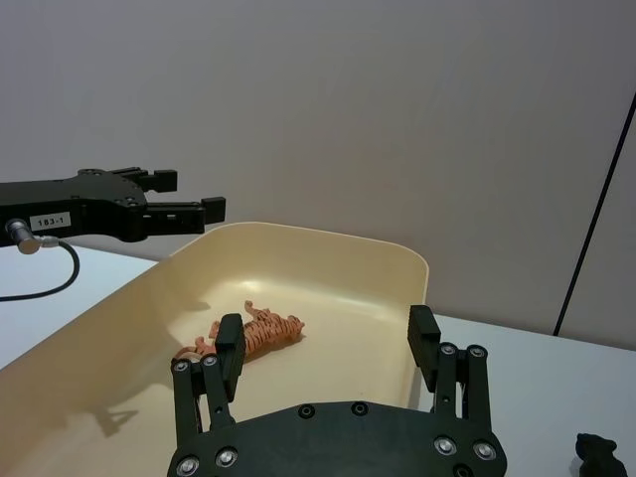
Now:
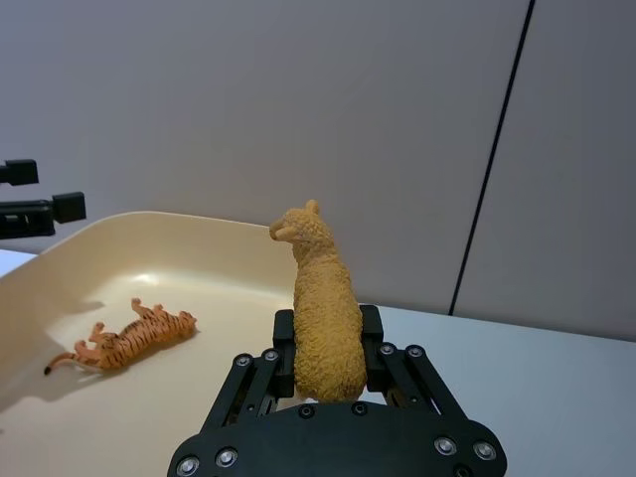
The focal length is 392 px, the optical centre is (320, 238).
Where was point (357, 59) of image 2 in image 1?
[473, 75]
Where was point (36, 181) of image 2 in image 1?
[175, 189]
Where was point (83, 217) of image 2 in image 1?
[222, 220]
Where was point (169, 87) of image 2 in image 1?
[288, 106]
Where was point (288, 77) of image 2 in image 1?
[403, 94]
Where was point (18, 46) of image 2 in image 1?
[160, 74]
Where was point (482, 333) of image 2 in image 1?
[595, 356]
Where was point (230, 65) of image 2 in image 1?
[347, 84]
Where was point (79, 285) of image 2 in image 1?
[195, 287]
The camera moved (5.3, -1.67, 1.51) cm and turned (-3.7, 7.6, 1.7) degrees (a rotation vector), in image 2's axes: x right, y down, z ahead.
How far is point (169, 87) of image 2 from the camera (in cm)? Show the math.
In image 1: (288, 106)
Lens distortion: small
Without the rotation = (288, 106) rotated by (3.7, -7.6, -1.7) degrees = (229, 76)
Shift in x = 229 − 169 = 60 px
Pixels from centre = 229 − 320 = -91 px
Depth = (focal length × move right − pixels from centre × move ahead) ÷ shift = (392 × 5.3 − (-91) × 1.51) ÷ 60 = (2077.6 − (-137.41)) ÷ 60 = 2215.01 ÷ 60 = 36.9 cm
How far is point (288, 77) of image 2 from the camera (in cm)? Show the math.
In image 1: (403, 94)
Lens distortion: small
Without the rotation = (403, 94) rotated by (3.7, -7.6, -1.7) degrees = (347, 66)
Shift in x = 347 − 288 = 59 px
Pixels from centre = 347 − 320 = 27 px
Depth = (focal length × move right − pixels from centre × move ahead) ÷ shift = (392 × 5.3 − 27 × 1.51) ÷ 59 = (2077.6 − 40.77) ÷ 59 = 2036.83 ÷ 59 = 34.5 cm
